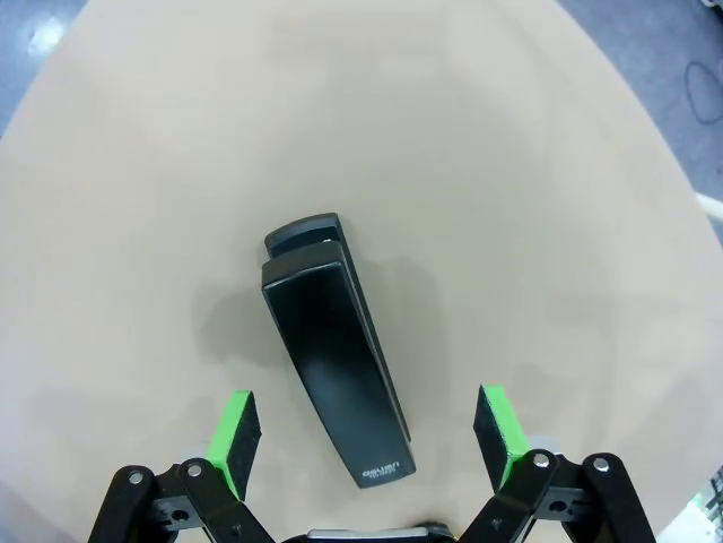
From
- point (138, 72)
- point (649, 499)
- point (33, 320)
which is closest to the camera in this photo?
point (138, 72)

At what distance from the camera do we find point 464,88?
0.540 ft

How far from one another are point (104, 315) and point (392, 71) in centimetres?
17.5

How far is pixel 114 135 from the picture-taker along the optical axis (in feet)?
0.505

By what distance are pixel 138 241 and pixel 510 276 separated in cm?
17.3

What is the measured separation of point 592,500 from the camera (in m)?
0.084

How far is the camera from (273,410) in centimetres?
19.2

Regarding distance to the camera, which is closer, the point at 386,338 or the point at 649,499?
the point at 386,338

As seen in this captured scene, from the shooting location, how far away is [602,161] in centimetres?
17.8

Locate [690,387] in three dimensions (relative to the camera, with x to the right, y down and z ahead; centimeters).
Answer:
(23.5, 7.7, 22.0)

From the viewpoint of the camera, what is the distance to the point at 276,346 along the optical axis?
184 mm

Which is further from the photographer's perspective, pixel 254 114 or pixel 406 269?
pixel 406 269

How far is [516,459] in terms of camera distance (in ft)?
0.334

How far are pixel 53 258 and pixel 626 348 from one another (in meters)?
0.315

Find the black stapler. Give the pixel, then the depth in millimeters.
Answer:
(333, 352), 135 millimeters

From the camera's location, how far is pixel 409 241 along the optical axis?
0.178m

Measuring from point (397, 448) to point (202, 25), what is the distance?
200 millimetres

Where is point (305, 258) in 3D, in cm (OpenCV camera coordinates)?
(-1.8, -0.7, 13.0)
